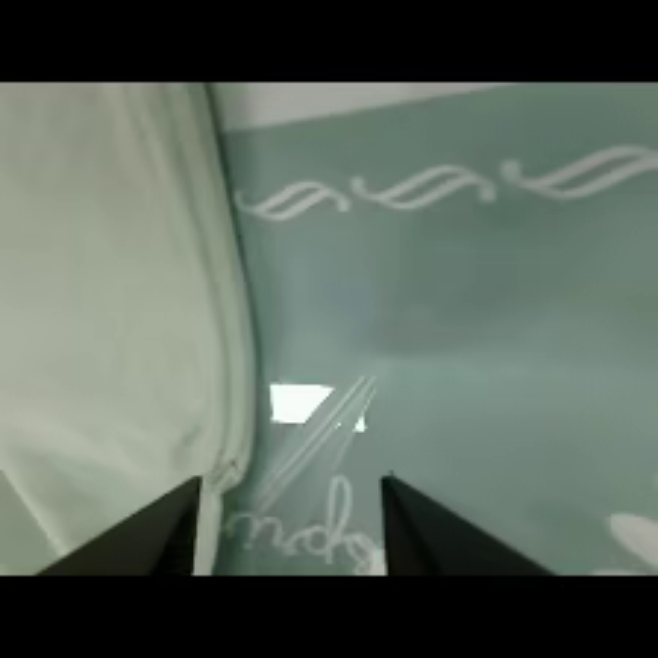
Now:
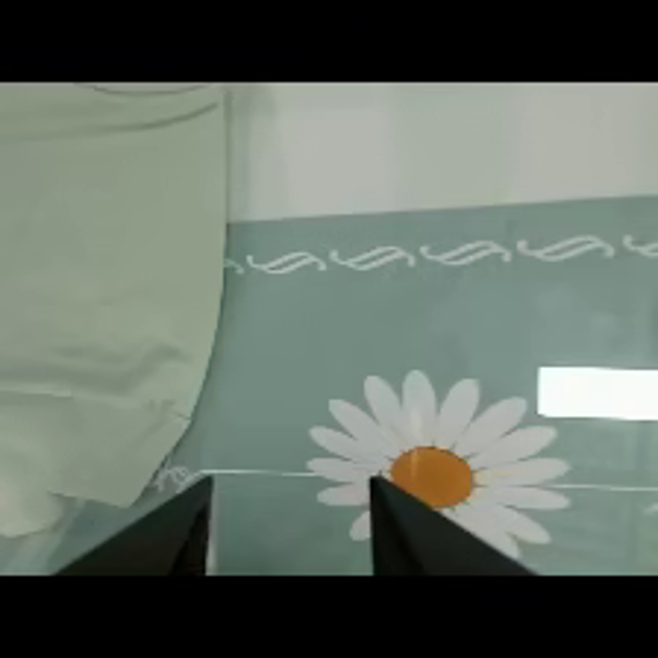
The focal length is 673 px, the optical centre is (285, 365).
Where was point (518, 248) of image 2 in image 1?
out of view
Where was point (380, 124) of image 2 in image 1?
out of view
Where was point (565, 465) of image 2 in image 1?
out of view
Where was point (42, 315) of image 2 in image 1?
[140, 281]
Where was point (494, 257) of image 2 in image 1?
out of view
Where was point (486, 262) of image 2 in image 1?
out of view
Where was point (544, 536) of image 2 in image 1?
out of view
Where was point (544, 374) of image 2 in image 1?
out of view
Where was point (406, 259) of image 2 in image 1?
out of view
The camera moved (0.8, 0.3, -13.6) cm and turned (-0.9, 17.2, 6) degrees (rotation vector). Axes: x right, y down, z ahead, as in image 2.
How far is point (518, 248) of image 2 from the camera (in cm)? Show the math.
In image 1: out of view, so can't triangulate
Depth by eye ≈ 25.5 cm
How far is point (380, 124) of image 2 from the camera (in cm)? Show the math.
In image 1: out of view, so can't triangulate
Depth by eye ≈ 24.2 cm
